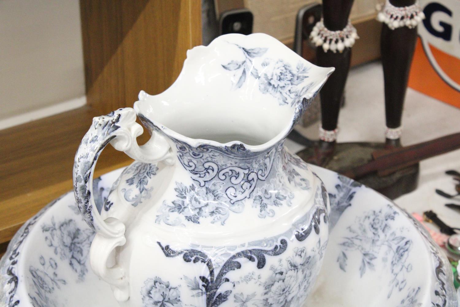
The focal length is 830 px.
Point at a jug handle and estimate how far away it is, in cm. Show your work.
Position in the image: (82, 185)
Edges: (117, 299), (120, 109)
Span in the image = √((120 - 117)² + (299 - 109)²) = 190 px
Real span ≈ 18.5 cm
Distance from the camera = focal length × real span / span in the image = 830 × 18.5 / 190 = 80.8 cm
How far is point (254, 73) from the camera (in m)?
0.929
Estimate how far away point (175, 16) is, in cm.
109.6
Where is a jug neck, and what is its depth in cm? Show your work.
Position in the image: (229, 166)
Edges: (177, 161), (277, 170)
Span in the image = √((277 - 177)² + (170 - 161)²) = 100 px
Real span ≈ 10.2 cm
Distance from the camera = focal length × real span / span in the image = 830 × 10.2 / 100 = 84.7 cm
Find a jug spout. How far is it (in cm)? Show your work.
Position in the image: (235, 94)
Edges: (138, 114), (333, 70)
Span in the image = √((333 - 138)² + (114 - 70)²) = 200 px
Real span ≈ 22.3 cm
Distance from the camera = focal length × real span / span in the image = 830 × 22.3 / 200 = 92.5 cm
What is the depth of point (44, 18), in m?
1.316
